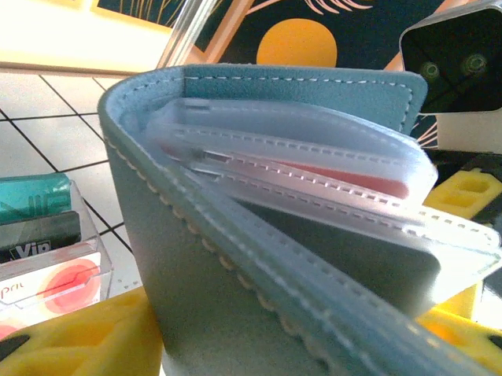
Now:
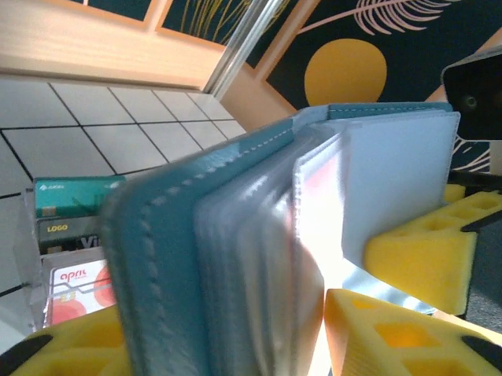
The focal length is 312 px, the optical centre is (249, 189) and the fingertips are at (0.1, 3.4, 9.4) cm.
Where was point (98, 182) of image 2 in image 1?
[34, 181]
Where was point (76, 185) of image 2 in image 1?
[4, 187]
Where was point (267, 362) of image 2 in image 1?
out of view
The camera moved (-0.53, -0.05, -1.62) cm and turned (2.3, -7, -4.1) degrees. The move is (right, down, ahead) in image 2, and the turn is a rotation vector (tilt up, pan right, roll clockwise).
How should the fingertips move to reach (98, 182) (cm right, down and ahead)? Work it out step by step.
Same point in image 1: (34, 181)
Lens distortion: small, but the parallax is too slight for a reliable depth
Depth by eye ≈ 30.7 cm
Right of the camera = (x − centre x) × depth ÷ focal length = (98 − 249) × 30.7 ÷ 312 = -14.9 cm
Down from the camera = (y − centre y) × depth ÷ focal length = (182 − 189) × 30.7 ÷ 312 = -0.7 cm
From the fingertips = (right, down, depth) − fingertips = (-14.9, -0.7, 30.7) − (0.1, 3.4, 9.4) = (-15.0, -4.1, 21.3) cm
Between the fingers? no
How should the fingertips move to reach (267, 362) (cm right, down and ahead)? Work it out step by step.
Same point in image 1: out of view, so can't triangulate
Depth by eye ≈ 7.7 cm
Right of the camera = (x − centre x) × depth ÷ focal length = (267 − 249) × 7.7 ÷ 312 = 0.4 cm
Down from the camera = (y − centre y) × depth ÷ focal length = (362 − 189) × 7.7 ÷ 312 = 4.3 cm
From the fingertips = (right, down, depth) − fingertips = (0.4, 4.3, 7.7) − (0.1, 3.4, 9.4) = (0.3, 0.9, -1.7) cm
Between the fingers? yes
